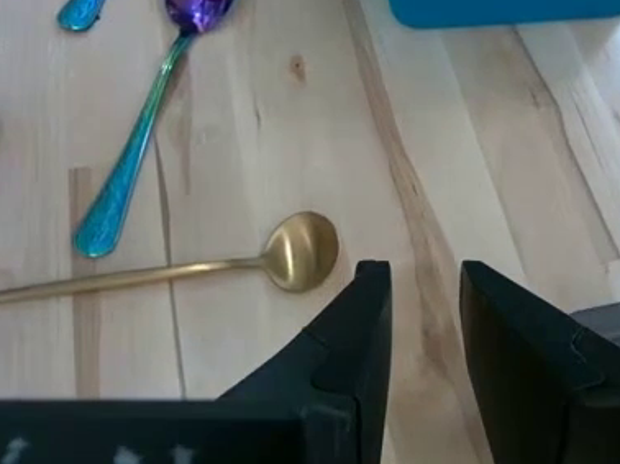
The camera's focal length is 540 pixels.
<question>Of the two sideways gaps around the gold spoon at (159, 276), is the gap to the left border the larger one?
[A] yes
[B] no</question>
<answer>B</answer>
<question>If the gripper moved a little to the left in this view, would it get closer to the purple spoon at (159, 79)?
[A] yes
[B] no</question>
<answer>A</answer>
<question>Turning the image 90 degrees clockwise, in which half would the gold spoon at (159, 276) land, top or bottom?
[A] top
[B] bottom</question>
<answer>A</answer>
